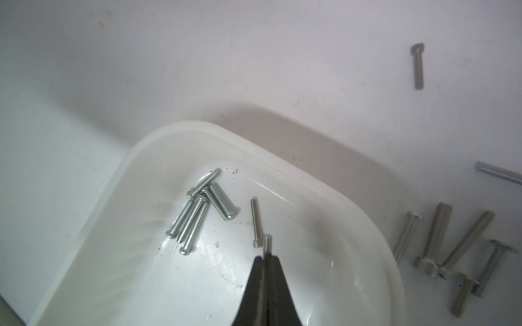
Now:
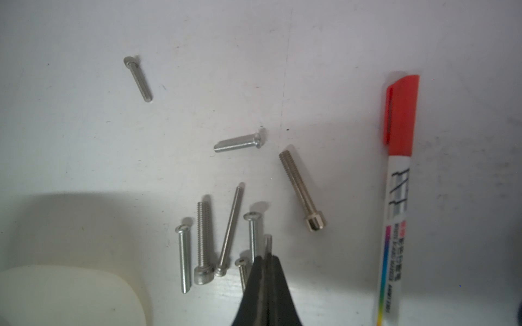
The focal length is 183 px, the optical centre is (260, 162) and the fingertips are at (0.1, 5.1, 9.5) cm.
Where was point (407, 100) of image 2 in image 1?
out of view
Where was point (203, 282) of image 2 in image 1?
[423, 271]
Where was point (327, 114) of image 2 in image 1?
out of view
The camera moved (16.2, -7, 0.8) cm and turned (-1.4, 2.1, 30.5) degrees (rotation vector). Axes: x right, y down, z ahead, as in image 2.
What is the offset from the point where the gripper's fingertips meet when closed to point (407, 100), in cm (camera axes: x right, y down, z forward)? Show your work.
In image 1: out of view, so can't triangulate
Depth by eye ≈ 9.9 cm
Right of the camera ≈ 8.0 cm
Down from the camera ≈ -3.1 cm
Offset = (right, down, depth) − fingertips = (8.0, -3.1, 9.9) − (0.1, 5.1, 9.5) = (7.9, -8.2, 0.4) cm
Between the fingers? no
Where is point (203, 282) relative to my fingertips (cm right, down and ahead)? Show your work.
In image 1: (423, 271)
Lens distortion: small
Without the rotation = (423, 271) rotated by (1.4, -2.1, -30.5) degrees = (440, 170)
Shift in x = 440 − 203 = 237 px
Pixels from centre = 440 − 260 = 180 px
Depth = (focal length × move right − pixels from centre × move ahead) / shift = (183 × 16.2 − 180 × 0.8) / 237 = (2964.6 − 144) / 237 = 2820.6 / 237 = 11.9 cm
Right of the camera ≈ -3.7 cm
Down from the camera ≈ 7.3 cm
Offset = (right, down, depth) − fingertips = (-3.7, 7.3, 11.9) − (0.1, 5.1, 9.5) = (-3.8, 2.2, 2.4) cm
Between the fingers? no
